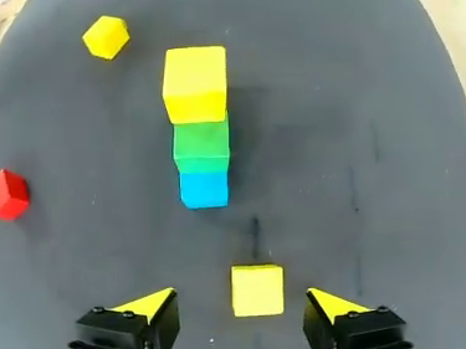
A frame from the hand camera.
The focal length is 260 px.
Question: From this photo, how wide is the loose yellow cube located at (257,291)? (Unit: centimetres) Number only.
Answer: 3.2

Question: What distance separates the loose yellow cube located at (257,291) from the camera? (Unit: centimetres) Number only.
Answer: 15.2

